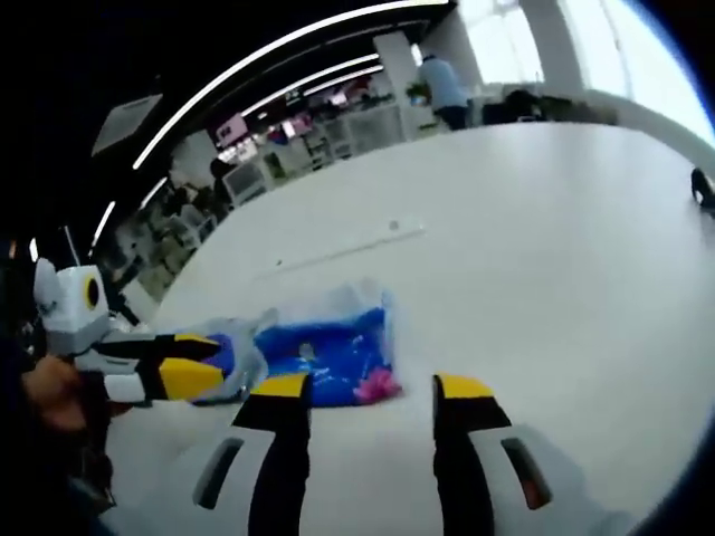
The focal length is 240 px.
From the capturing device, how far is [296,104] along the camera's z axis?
2407 millimetres

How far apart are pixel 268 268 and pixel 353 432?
31.3cm

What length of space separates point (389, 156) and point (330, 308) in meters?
0.601

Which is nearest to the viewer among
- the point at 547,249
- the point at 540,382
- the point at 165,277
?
the point at 540,382

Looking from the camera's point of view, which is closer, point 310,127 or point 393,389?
point 393,389

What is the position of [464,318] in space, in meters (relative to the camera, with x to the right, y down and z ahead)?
(0.086, 0.042, 0.197)

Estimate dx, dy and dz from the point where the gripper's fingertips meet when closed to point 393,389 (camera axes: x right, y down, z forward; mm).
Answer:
(8, 34, 35)

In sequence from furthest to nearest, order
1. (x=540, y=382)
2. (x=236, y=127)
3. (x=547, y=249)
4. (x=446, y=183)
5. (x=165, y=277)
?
1. (x=165, y=277)
2. (x=236, y=127)
3. (x=446, y=183)
4. (x=547, y=249)
5. (x=540, y=382)

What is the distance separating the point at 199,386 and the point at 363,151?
66.29 inches

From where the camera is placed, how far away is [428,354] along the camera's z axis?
7.26 inches

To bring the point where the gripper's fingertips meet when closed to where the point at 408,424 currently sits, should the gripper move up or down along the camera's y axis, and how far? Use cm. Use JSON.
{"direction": "down", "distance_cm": 5.7}

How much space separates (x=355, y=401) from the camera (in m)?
0.168

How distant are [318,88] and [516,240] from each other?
5.677 meters

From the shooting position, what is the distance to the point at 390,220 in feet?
1.191

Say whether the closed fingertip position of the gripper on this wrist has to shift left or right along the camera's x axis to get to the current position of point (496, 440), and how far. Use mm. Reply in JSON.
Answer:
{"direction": "right", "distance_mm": 29}

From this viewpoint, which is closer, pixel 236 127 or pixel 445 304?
pixel 445 304

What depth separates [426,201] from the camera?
1.227ft

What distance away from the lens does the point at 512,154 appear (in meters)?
0.429

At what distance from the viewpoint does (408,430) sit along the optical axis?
143 millimetres

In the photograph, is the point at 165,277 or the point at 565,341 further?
the point at 165,277

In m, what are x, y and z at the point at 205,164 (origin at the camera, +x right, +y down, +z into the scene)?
(-3.423, -2.244, 3.700)

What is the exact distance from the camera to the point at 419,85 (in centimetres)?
241.3

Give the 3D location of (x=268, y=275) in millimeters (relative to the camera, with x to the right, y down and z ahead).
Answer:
(-166, 6, 370)

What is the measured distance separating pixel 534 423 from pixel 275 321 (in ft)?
0.740

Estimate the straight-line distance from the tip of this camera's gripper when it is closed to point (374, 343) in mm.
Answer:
60

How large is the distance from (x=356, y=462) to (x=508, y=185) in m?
0.430

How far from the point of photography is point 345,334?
196 mm
